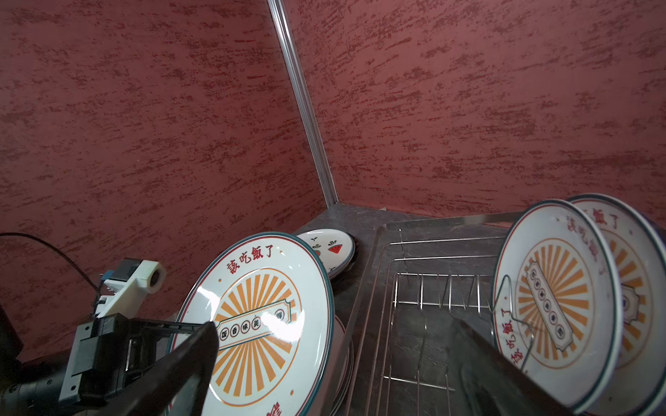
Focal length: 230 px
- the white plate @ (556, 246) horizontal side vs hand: Right
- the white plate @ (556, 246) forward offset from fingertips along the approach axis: 122 mm
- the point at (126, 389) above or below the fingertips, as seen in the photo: Below
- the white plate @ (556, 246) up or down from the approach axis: Down
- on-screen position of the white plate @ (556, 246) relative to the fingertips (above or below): Above
